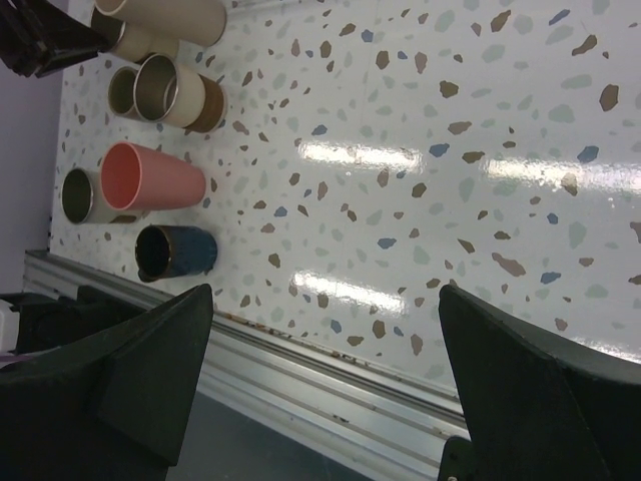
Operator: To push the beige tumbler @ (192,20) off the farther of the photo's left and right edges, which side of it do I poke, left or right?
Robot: Left
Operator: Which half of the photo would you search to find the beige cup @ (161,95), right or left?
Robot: Left
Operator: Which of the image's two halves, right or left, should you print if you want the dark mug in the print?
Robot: Left
